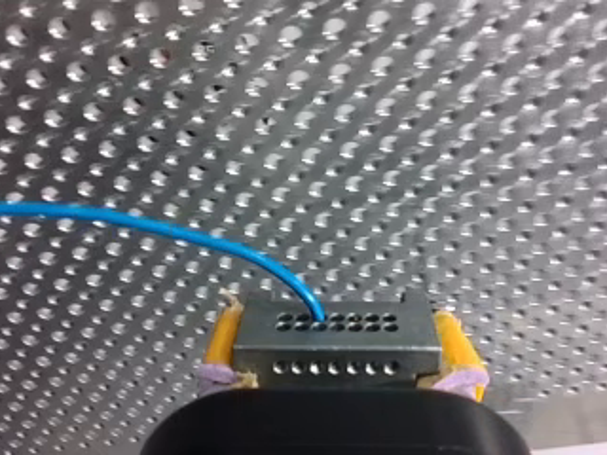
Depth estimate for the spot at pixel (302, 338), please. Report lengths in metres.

0.119

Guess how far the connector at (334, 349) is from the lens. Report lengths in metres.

0.116

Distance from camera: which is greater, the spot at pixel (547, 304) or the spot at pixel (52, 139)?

spot at pixel (547, 304)

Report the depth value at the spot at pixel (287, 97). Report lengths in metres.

0.273

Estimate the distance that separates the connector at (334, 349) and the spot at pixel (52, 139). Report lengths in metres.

0.230

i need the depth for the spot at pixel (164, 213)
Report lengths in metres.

0.313

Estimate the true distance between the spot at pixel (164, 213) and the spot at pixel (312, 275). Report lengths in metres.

0.090

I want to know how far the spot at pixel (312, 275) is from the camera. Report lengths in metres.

0.334

